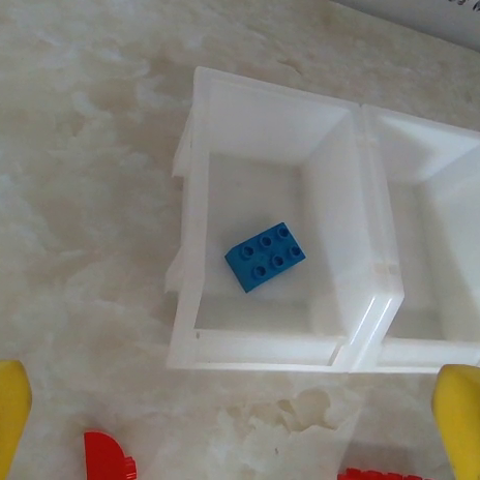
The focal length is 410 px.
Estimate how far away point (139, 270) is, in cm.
28.0
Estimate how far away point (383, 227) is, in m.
0.26
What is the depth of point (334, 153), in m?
0.30
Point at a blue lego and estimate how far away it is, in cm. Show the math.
Location: (263, 257)
Endpoints: (235, 273), (293, 239)
Size in the image = sqrt((293 - 235)**2 + (273 - 239)**2) = 67 px
Actual size ~ 5.0 cm
Distance from the camera = focal length * actual size / size in the image = 410 * 5.0 / 67 = 30.6 cm
